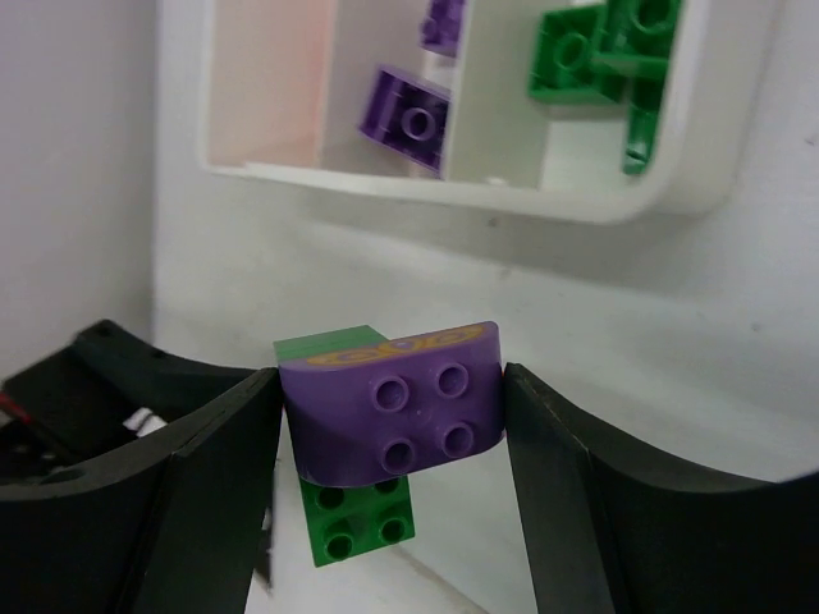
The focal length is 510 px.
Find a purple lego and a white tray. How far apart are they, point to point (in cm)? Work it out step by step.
Purple lego: pixel (388, 409), depth ≈ 12.4 cm
White tray: pixel (291, 64), depth ≈ 30.2 cm
Gap across the image ≈ 18.5 cm
Depth gap = 30.2 − 12.4 = 17.8 cm
Total distance = √(gap across the image² + depth gap²) = √(18.5² + 17.8²) = 25.7 cm
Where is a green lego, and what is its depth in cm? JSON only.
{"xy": [561, 79], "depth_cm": 19.6}
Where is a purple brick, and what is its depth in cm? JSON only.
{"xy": [433, 31], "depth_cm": 24.0}
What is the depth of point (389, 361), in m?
0.127
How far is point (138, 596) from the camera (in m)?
0.069
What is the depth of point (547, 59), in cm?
19.8
